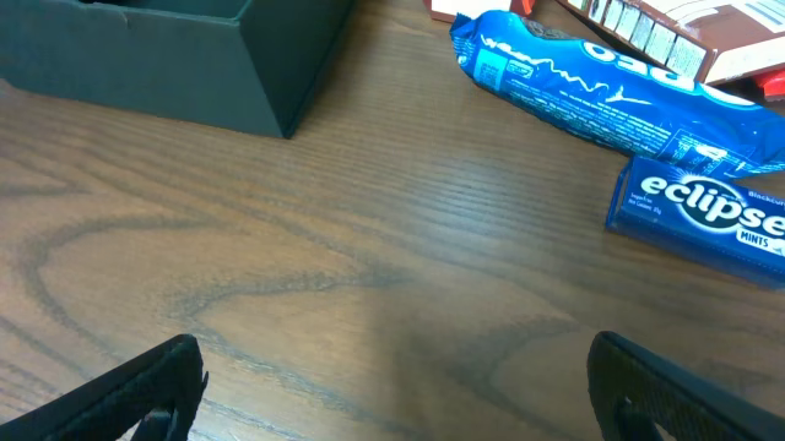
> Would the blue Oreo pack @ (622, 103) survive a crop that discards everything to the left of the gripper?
yes
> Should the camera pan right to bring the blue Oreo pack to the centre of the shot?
yes
